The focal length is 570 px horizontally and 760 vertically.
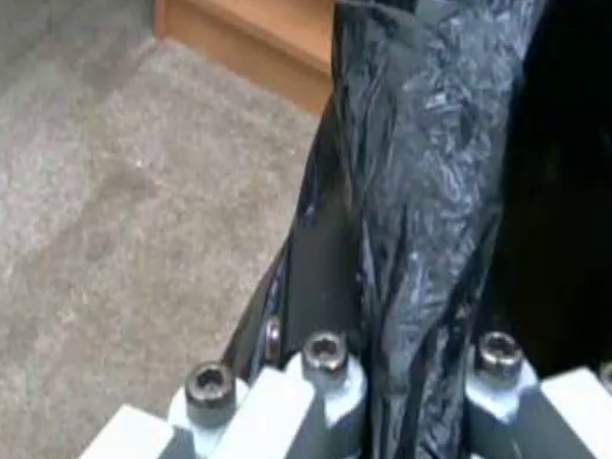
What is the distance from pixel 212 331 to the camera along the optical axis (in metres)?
0.510

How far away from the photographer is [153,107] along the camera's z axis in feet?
2.204

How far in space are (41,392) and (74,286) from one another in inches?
3.33

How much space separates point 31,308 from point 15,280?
0.029 m

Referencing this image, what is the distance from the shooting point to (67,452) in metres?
0.421

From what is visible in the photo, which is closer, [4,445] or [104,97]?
[4,445]

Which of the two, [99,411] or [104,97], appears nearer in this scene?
[99,411]

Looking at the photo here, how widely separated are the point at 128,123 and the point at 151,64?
0.323 ft

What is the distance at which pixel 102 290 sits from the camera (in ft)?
1.670

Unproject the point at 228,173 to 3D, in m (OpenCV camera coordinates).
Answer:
(-0.085, -0.046, 0.633)

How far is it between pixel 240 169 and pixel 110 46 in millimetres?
227

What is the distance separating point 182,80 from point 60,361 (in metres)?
0.336

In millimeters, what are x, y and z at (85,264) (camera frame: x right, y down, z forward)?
(-199, 23, 521)

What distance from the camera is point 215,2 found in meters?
0.713

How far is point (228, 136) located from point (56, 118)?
0.185 m

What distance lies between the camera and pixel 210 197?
0.607 metres

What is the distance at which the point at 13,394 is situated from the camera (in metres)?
0.438

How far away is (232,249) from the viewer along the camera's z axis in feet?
1.873

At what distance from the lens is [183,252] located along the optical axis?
0.555m

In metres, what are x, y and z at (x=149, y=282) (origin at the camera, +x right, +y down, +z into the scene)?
(-0.142, 0.036, 0.525)
